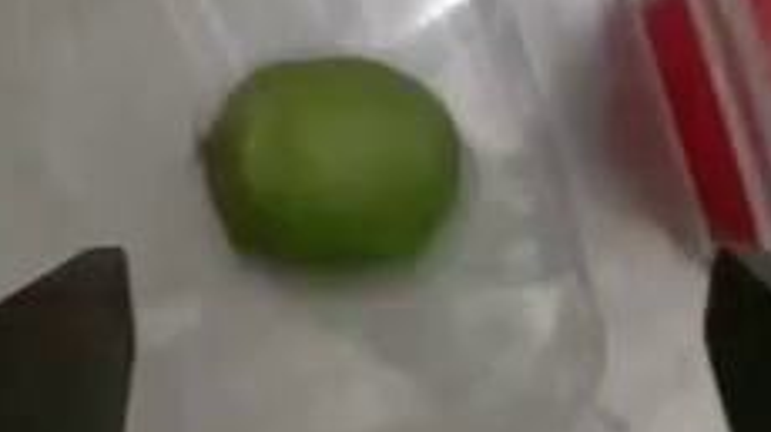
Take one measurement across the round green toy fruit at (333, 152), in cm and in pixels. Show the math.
Real span: about 4.3 cm
Opposite edges: (333, 58), (333, 269)
Apparent span = 269 - 58 = 211 px
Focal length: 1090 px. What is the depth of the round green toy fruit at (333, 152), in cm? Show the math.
Depth = focal length * real span / apparent span = 1090 * 4.3 / 211 = 22.2 cm
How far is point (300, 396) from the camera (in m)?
0.255
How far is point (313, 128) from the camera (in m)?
0.212
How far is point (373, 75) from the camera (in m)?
0.222
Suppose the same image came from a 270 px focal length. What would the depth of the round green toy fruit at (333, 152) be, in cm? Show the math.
Depth = focal length * real span / apparent span = 270 * 4.3 / 211 = 5.5 cm
